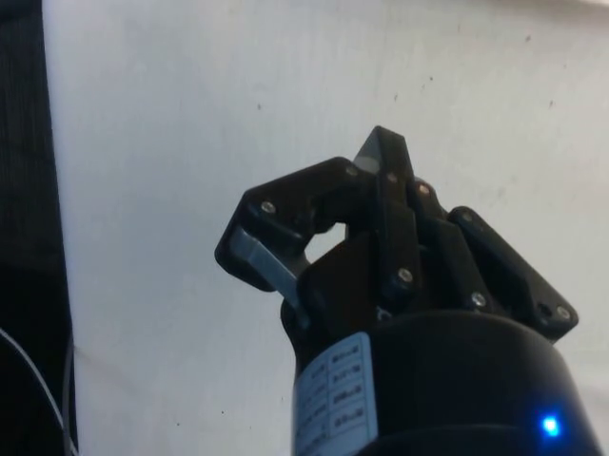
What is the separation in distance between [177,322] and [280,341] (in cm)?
11.2

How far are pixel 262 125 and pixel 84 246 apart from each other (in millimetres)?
223

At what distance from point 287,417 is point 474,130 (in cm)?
39.5

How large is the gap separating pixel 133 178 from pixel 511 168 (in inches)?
13.46

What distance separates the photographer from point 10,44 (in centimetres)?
119.6

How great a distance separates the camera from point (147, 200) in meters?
0.548

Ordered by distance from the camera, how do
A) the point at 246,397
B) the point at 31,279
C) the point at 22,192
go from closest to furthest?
the point at 246,397
the point at 31,279
the point at 22,192

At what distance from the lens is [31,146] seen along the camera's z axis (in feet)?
4.222

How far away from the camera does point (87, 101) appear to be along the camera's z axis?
500 mm

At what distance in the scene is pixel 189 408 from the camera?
68.6 centimetres

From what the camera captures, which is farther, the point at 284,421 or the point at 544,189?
the point at 284,421

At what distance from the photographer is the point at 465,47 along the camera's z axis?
0.466 meters

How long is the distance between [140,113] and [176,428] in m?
0.394

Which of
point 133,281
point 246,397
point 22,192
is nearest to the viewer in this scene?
point 133,281

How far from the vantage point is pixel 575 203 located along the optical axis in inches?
20.89

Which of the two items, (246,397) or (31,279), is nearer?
(246,397)

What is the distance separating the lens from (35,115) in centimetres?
126.0

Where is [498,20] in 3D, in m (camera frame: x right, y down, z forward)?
(0.149, -0.170, 0.455)

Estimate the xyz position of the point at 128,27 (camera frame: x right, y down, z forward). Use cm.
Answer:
(-14.2, -16.9, 46.7)

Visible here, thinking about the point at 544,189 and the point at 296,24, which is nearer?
the point at 296,24

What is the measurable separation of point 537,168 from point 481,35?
13.1 centimetres

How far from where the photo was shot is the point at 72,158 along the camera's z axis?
0.528m

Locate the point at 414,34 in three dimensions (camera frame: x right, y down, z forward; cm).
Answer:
(8.6, -16.2, 46.2)
